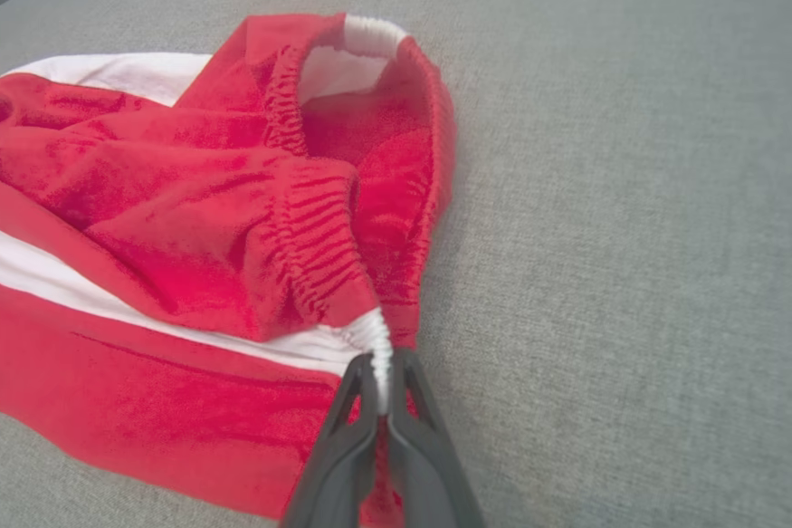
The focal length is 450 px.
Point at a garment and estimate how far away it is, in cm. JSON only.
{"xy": [149, 272], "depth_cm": 14.4}
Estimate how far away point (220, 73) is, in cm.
17.7
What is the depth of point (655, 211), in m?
0.135
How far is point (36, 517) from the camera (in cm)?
16.1
